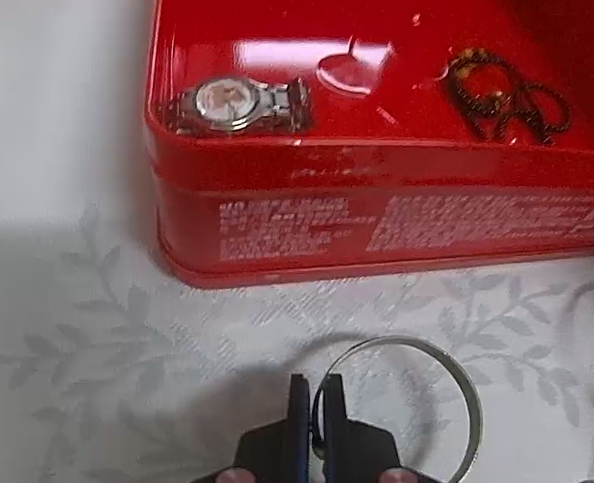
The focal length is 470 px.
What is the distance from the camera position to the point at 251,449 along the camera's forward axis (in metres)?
0.09

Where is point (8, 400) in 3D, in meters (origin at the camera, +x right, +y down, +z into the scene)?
(-0.091, 0.047, 0.121)

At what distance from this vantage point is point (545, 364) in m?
0.15

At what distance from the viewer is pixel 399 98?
212 millimetres

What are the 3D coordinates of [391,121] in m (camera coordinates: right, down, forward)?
(0.041, -0.053, 0.202)

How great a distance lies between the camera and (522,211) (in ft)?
0.45

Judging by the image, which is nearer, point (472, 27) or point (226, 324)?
point (226, 324)

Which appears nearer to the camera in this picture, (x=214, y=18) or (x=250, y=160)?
(x=250, y=160)

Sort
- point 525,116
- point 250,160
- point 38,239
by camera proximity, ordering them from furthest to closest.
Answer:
point 525,116 → point 38,239 → point 250,160

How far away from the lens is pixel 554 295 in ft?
0.55

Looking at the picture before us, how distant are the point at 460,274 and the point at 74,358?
0.449 ft

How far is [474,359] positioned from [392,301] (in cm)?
3.5

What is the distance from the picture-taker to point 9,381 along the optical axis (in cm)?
12.4

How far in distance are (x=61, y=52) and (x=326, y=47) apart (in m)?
0.13

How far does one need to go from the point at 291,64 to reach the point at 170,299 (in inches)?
5.00

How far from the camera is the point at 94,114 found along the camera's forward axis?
181 millimetres

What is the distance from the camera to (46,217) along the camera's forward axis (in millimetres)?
155

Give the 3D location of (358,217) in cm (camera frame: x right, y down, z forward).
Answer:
(1.6, -0.7, 12.6)

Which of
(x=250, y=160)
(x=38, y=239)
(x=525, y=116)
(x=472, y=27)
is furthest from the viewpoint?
(x=472, y=27)

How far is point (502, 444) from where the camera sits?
13.6 cm

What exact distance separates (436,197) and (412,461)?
79mm

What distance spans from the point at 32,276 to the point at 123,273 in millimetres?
33

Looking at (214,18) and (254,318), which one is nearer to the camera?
(254,318)
